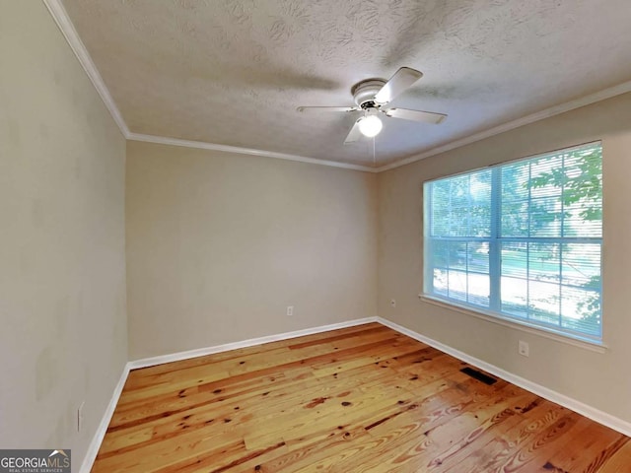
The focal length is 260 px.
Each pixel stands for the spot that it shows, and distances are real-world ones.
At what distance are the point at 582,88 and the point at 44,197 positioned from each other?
321 cm

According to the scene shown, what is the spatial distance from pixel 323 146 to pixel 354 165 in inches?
36.3

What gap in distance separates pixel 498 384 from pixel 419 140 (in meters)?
2.49

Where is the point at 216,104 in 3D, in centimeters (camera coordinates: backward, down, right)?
(-206, -104, -78)

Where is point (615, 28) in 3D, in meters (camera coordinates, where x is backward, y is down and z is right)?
(-1.29, -1.03, 1.49)

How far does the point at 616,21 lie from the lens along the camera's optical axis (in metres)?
1.25

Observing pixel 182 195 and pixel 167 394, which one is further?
pixel 182 195

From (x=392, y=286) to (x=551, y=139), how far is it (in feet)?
7.87

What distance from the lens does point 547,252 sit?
7.25 feet

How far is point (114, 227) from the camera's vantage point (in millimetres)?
2213

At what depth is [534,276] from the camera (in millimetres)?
2309

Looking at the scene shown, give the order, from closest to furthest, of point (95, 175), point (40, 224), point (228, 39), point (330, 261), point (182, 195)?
point (40, 224) < point (228, 39) < point (95, 175) < point (182, 195) < point (330, 261)

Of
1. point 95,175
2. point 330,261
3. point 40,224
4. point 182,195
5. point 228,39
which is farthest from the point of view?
point 330,261

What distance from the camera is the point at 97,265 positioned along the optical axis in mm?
1742

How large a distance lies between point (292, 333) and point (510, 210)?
2803 mm

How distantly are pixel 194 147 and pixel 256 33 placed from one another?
72.9 inches

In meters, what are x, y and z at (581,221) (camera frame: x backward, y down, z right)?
(-2.02, -0.12, 2.05)

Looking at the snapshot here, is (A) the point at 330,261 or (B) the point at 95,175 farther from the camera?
(A) the point at 330,261

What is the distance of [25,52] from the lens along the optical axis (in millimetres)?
979

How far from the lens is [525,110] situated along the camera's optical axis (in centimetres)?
216

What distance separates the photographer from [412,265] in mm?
3479

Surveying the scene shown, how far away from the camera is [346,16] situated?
123cm

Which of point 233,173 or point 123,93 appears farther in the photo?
point 233,173
